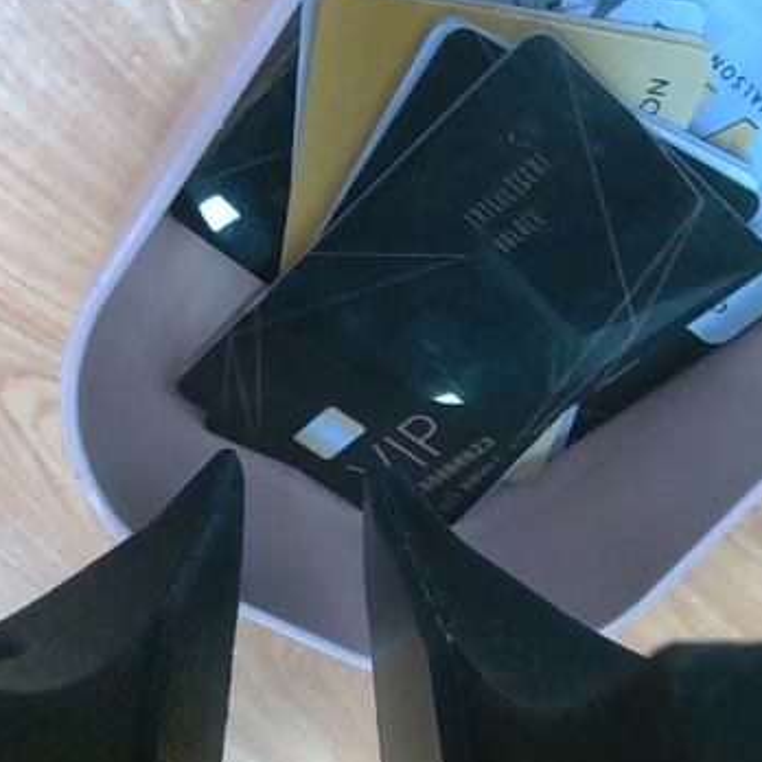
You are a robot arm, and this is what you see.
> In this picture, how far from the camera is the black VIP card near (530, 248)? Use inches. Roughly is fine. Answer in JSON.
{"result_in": 5}
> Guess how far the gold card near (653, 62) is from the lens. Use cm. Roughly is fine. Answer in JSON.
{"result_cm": 13}
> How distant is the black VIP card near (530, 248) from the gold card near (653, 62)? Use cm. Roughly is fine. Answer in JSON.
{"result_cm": 3}
